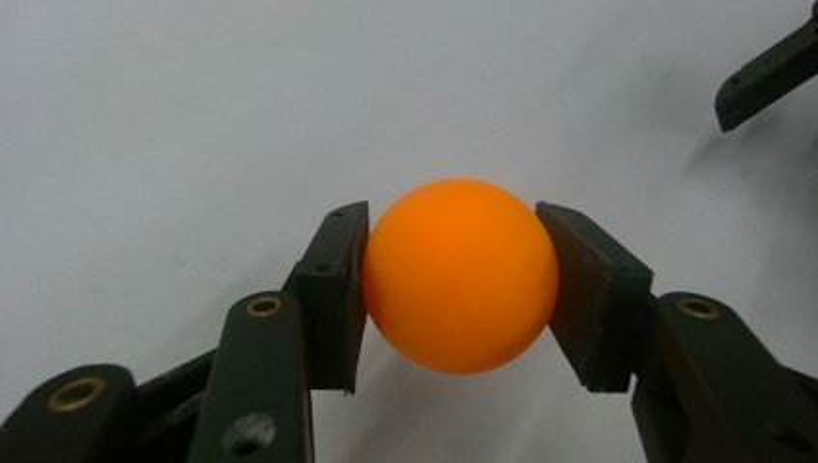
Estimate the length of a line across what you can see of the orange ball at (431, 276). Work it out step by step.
True size ≈ 4.0 cm
Edge pixels: (363, 276), (556, 276)
Size in pixels = 556 - 363 = 193 px
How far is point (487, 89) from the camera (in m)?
0.20
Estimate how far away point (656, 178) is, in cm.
17.7
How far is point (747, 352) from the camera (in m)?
0.06
